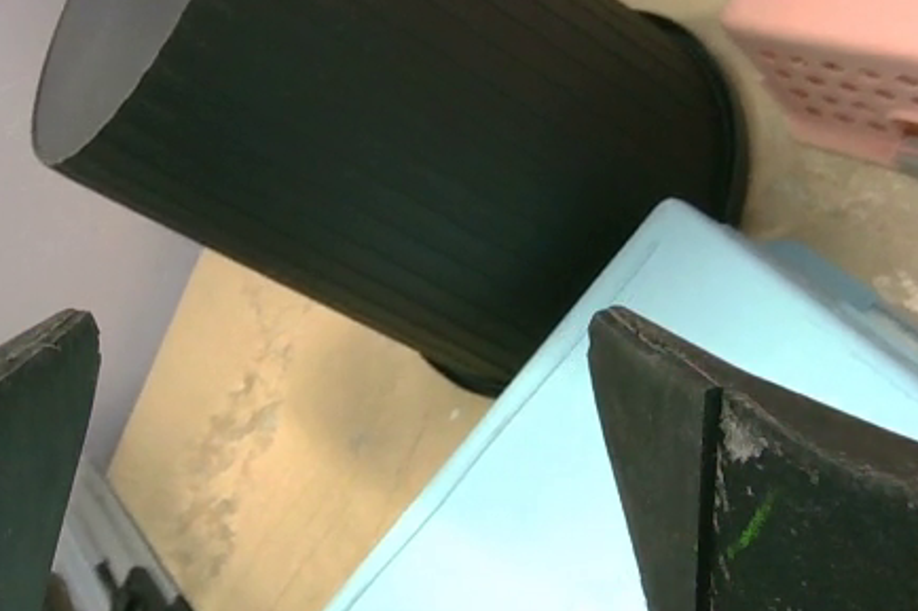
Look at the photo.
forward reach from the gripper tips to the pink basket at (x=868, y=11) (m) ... 0.160
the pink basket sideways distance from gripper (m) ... 0.183 to the right
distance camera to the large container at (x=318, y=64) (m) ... 0.286
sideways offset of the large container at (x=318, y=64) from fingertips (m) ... 0.009 to the left
